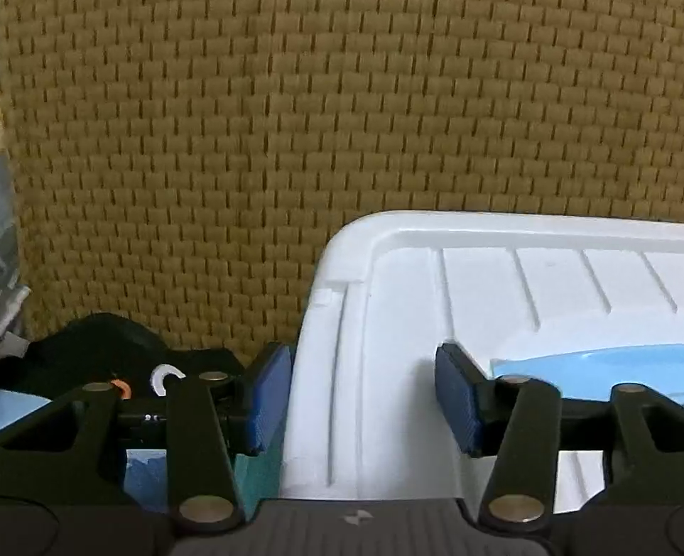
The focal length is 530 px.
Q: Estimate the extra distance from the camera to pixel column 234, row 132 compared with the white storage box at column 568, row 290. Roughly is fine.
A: The gap is 5 inches.
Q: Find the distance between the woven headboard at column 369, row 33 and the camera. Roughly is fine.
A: It's about 11 inches away.
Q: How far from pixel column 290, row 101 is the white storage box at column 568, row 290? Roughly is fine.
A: approx 8 inches
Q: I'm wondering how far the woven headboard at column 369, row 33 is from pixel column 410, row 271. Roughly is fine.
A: roughly 6 inches
